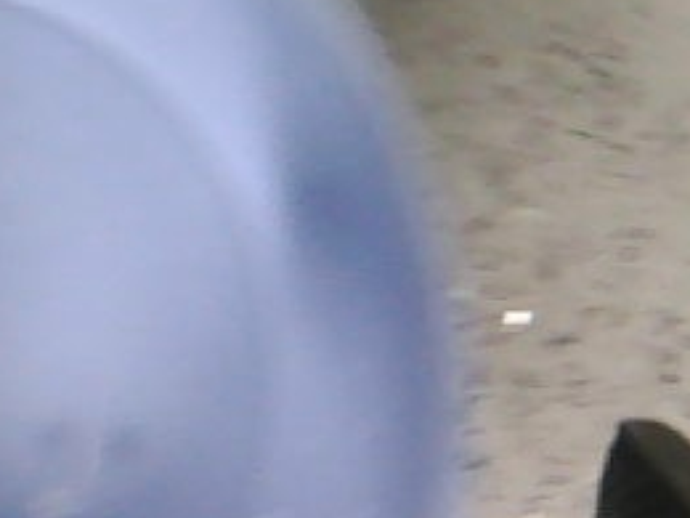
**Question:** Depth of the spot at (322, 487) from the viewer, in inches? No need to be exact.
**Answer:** Looks like 6 in.

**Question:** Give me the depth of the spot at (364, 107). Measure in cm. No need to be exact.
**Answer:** I'd estimate 14 cm.

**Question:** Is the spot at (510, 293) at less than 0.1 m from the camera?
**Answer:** No

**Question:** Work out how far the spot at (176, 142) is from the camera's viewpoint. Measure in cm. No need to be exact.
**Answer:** Depth: 18 cm.

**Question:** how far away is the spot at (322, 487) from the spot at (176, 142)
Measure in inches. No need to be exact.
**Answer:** Close to 2 in.

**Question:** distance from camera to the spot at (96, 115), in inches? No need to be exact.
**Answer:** Looks like 7 in.

